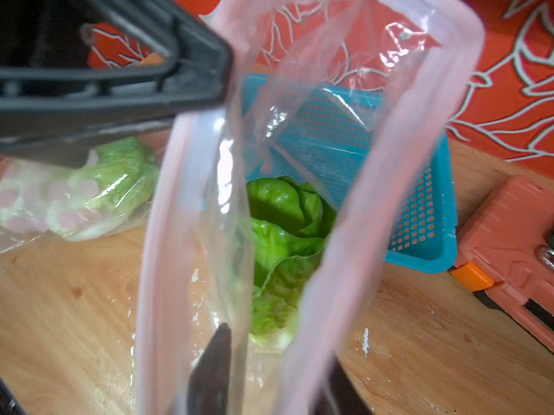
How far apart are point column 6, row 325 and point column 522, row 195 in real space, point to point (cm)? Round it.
Straight line: 77 centimeters.

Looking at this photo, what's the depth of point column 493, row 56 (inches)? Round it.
Point column 493, row 56 sits about 15 inches away.

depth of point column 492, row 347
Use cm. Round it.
32 centimeters from the camera.

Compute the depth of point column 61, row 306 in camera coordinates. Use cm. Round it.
Around 33 centimeters.

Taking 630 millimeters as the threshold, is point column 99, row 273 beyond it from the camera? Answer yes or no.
no

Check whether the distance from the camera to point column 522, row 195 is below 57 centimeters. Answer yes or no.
yes

